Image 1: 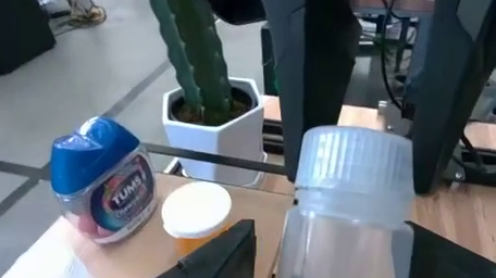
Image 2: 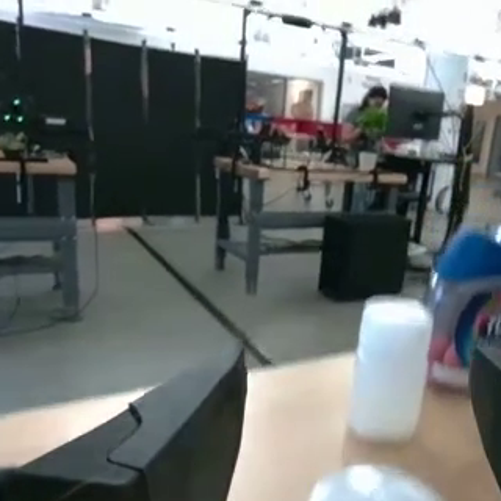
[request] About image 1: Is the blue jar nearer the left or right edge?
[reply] left
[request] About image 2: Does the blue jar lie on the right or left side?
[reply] right
